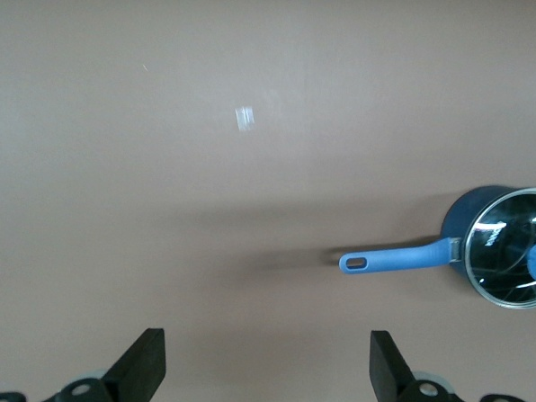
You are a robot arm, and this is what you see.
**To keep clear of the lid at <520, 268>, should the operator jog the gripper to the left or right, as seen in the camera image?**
left

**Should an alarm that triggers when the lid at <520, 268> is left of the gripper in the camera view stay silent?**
yes

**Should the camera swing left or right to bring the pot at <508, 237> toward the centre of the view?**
right

